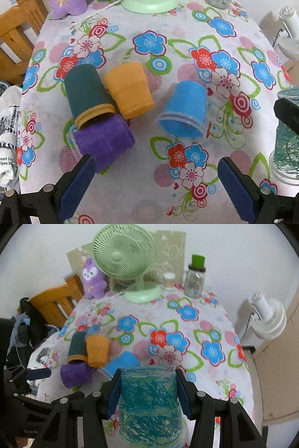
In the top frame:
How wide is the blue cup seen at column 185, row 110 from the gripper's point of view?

Roughly 60 millimeters.

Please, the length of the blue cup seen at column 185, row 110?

It's about 92 millimeters long.

